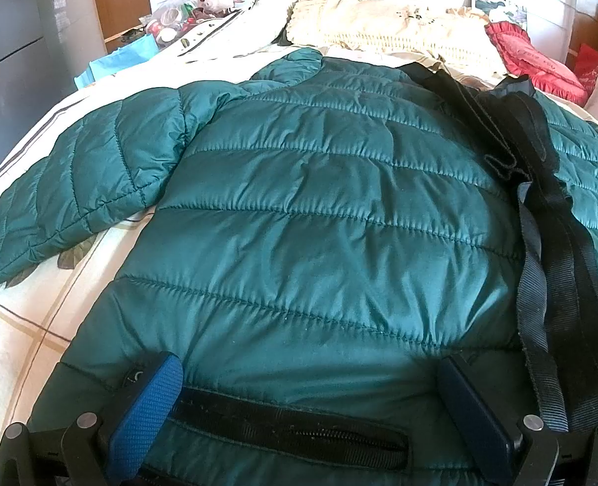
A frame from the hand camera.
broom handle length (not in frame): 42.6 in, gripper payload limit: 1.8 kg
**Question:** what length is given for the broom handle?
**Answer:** 42.6 in

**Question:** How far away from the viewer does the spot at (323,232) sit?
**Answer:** 0.129 m

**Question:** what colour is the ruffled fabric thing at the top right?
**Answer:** Red

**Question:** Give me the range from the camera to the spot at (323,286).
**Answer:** 0.113 m

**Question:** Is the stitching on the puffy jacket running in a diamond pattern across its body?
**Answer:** No, it runs in roughly parallel lines

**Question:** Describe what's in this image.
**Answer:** A quilted teal jacket lies spread on a light patterned cover with black straps on its right side, gripper fingers in the foreground and assorted items in the background.

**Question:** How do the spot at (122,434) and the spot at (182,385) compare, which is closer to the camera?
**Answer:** The spot at (122,434)

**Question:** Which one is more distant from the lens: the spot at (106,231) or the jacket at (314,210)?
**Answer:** The spot at (106,231)

